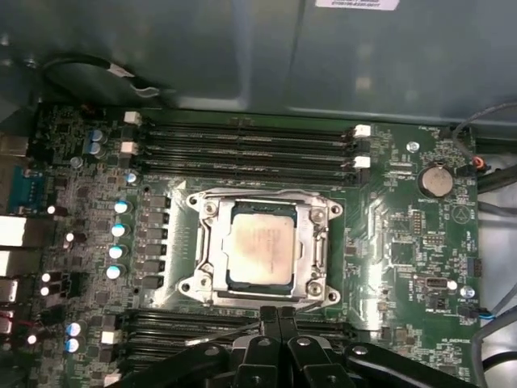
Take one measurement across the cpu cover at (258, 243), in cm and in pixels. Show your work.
Physical span ≈ 7.6 cm
Edges: (256, 309), (261, 190)
Apparent span = sqrt((261 - 256)^2 + (309 - 190)^2) = 119 px
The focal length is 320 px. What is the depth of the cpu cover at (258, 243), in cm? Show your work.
Depth = focal length * physical span / apparent span = 320 * 7.6 / 119 = 20.4 cm
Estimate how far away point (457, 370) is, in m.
0.199
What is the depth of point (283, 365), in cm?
10.9
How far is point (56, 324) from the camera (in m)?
0.201
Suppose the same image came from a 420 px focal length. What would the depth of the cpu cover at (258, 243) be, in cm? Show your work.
Depth = focal length * physical span / apparent span = 420 * 7.6 / 119 = 26.8 cm
